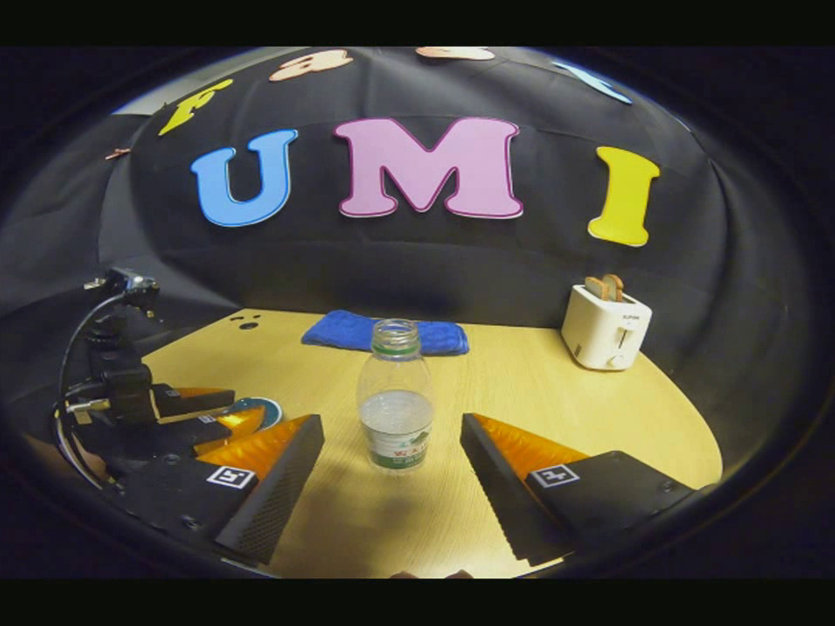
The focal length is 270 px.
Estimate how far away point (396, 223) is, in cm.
51.2
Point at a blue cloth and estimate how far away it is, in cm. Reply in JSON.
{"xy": [342, 331], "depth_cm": 58.0}
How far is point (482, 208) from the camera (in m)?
0.449
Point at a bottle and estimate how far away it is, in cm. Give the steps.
Location: (392, 389)
Endpoints: (358, 401), (431, 392)
Span in pixels = √((431 - 358)² + (401 - 392)²) = 74 px
Physical span ≈ 5.9 cm
Distance from the camera = focal length × physical span / span in pixels = 270 × 5.9 / 74 = 21.5 cm
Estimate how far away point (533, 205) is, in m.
0.414
